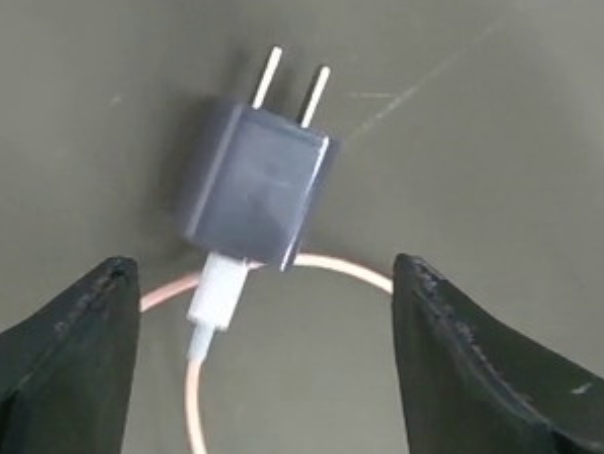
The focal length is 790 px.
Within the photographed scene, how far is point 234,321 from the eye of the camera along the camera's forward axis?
20.8 cm

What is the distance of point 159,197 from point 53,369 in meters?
0.105

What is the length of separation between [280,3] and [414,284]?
95 millimetres

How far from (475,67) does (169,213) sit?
0.090 meters

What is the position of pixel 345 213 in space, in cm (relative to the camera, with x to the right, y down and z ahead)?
(1.1, -0.4, 21.0)

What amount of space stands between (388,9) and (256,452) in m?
0.123

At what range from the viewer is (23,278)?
0.190 m

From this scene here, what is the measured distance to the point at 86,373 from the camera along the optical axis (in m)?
0.107

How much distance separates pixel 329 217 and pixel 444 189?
33 millimetres

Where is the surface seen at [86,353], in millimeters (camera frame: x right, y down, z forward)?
(-29, 17, 107)

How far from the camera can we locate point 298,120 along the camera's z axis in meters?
0.200

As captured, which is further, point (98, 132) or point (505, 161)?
point (505, 161)

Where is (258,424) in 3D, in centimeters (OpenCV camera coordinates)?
(-1.2, 5.3, 21.5)

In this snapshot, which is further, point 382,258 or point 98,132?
point 382,258

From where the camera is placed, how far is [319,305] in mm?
213

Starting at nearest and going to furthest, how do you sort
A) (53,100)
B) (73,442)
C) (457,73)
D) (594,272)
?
1. (73,442)
2. (53,100)
3. (457,73)
4. (594,272)

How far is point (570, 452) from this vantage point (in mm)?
63

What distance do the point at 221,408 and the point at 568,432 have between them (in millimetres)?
149

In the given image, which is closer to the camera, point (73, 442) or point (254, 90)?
point (73, 442)

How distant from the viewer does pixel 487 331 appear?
106 millimetres

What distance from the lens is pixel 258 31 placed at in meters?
0.194

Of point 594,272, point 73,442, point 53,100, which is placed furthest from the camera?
point 594,272

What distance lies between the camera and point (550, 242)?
0.229 m
